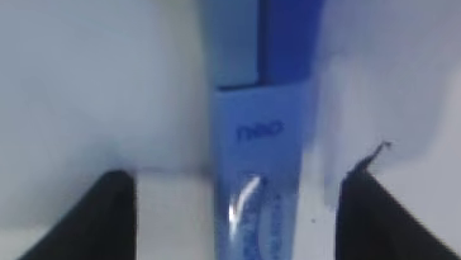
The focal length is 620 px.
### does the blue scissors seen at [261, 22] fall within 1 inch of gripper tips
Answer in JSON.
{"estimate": false}

